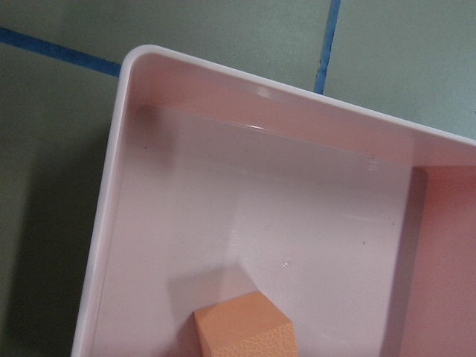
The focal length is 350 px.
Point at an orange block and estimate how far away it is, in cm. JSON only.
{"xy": [243, 326], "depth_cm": 25.5}
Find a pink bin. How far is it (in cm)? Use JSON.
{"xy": [247, 182], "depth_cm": 30.0}
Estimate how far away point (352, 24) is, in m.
0.332
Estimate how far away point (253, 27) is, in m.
0.299
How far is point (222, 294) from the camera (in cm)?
29.6
